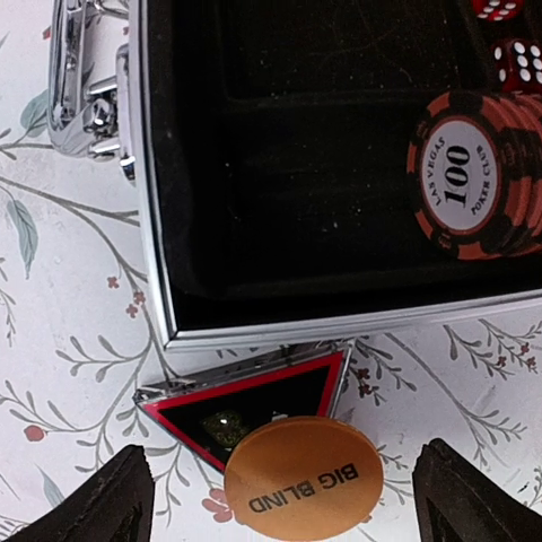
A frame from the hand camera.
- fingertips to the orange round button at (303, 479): 1 centimeter.
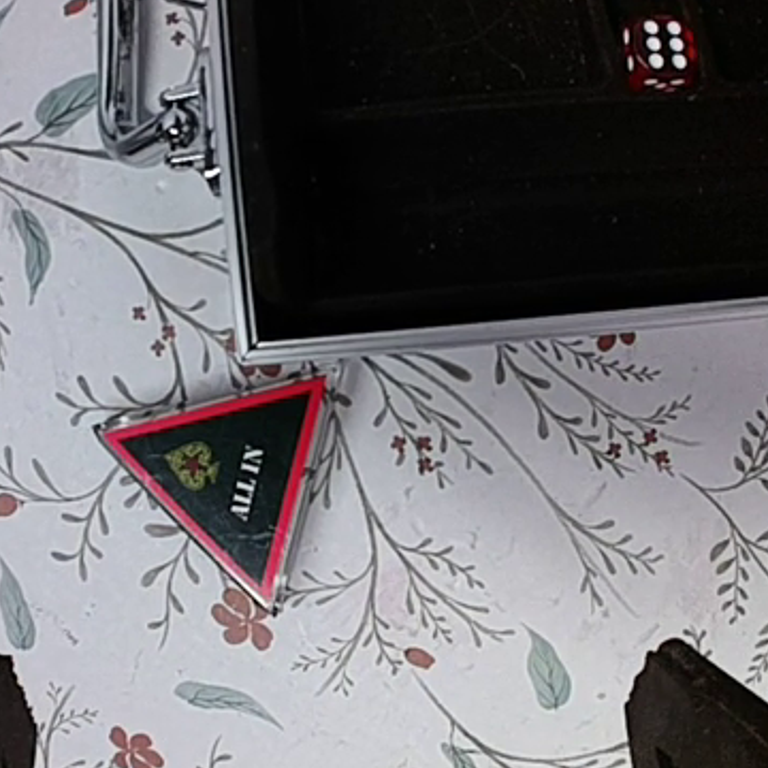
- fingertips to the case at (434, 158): 12 centimeters.
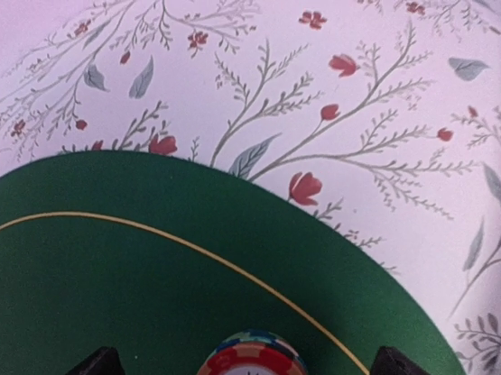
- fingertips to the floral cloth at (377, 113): 13 centimeters.
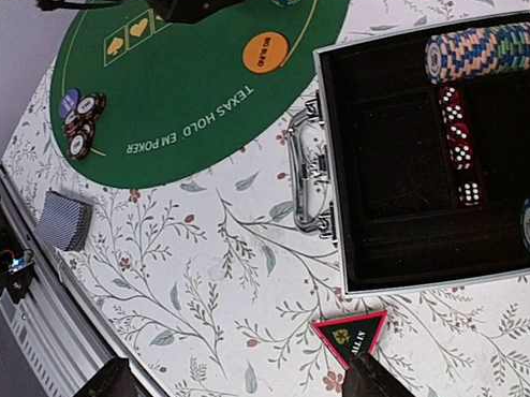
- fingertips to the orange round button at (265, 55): 32 centimeters.
